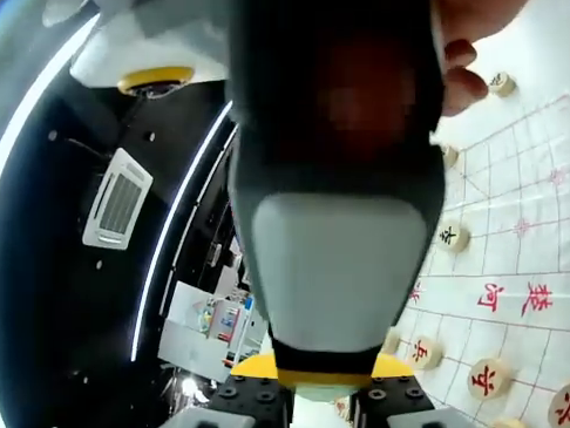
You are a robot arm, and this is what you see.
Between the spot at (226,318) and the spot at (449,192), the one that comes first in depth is the spot at (449,192).
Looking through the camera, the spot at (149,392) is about 369 centimetres away.
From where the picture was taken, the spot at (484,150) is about 15 centimetres away.
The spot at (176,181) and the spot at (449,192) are 406 centimetres apart.
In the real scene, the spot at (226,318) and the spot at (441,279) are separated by 403 centimetres, point to point.
